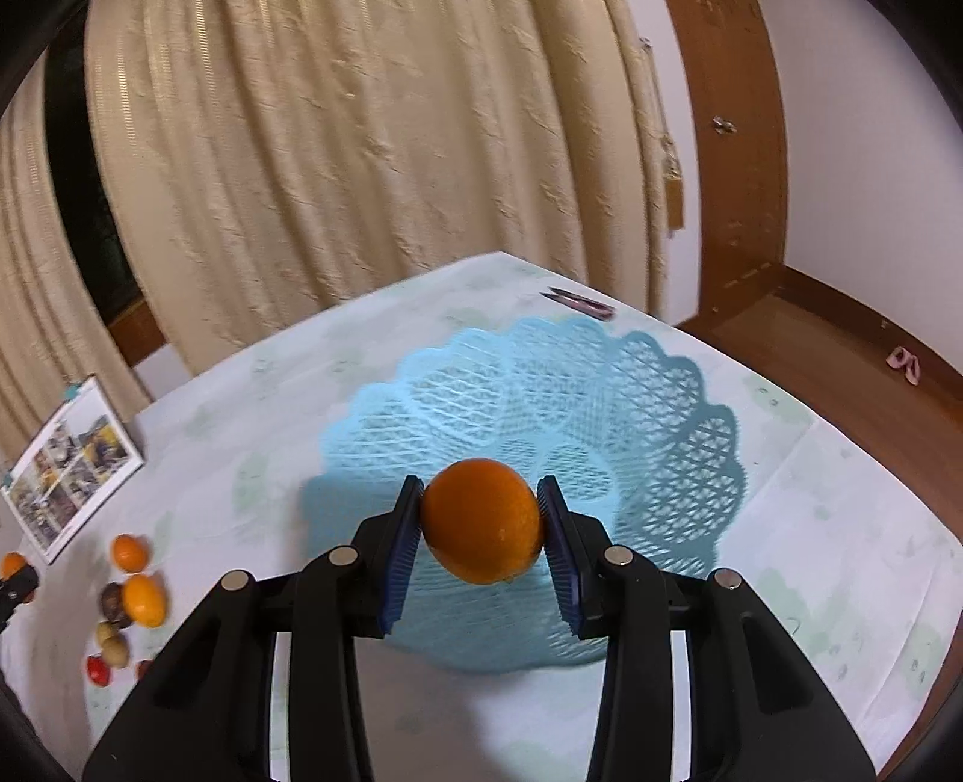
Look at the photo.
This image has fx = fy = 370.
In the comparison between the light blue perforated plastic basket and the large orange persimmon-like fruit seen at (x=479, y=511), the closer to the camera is the large orange persimmon-like fruit.
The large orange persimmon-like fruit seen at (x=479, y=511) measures 3.5 cm across.
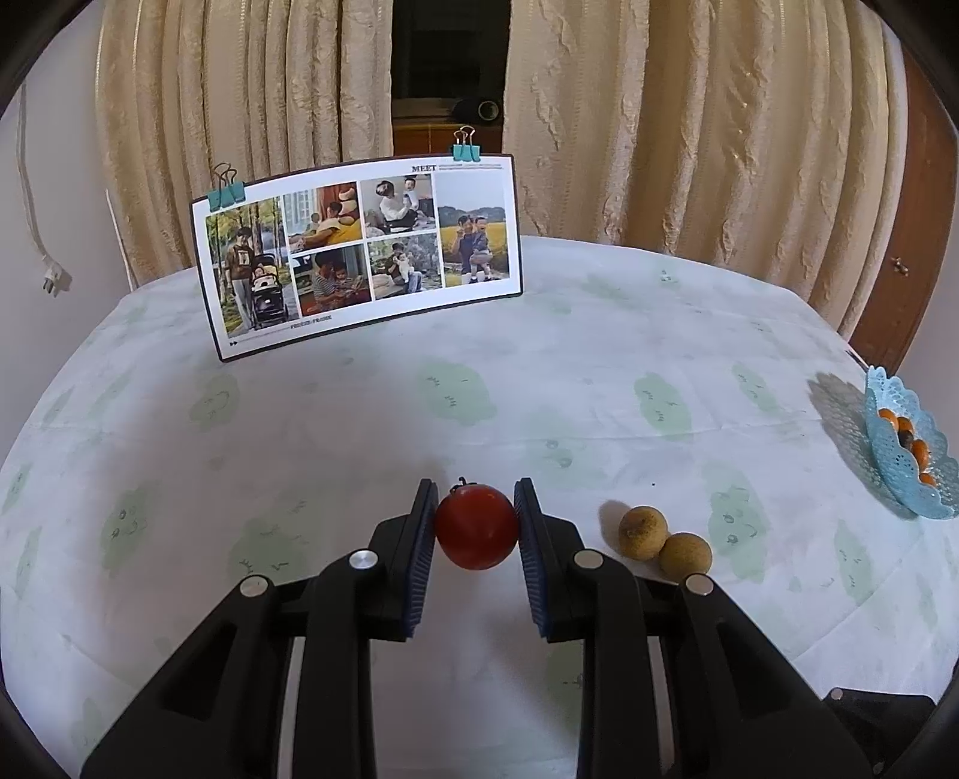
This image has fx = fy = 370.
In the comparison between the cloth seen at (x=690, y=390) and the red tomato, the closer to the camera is the red tomato.
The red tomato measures 2.7 cm across.
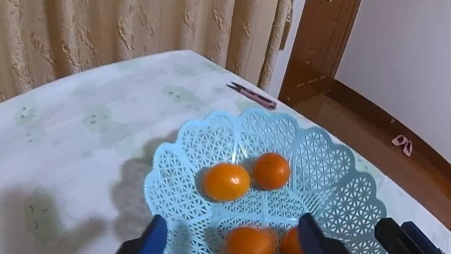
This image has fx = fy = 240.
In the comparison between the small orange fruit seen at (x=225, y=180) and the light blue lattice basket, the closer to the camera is the small orange fruit.
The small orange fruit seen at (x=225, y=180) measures 4.4 cm across.
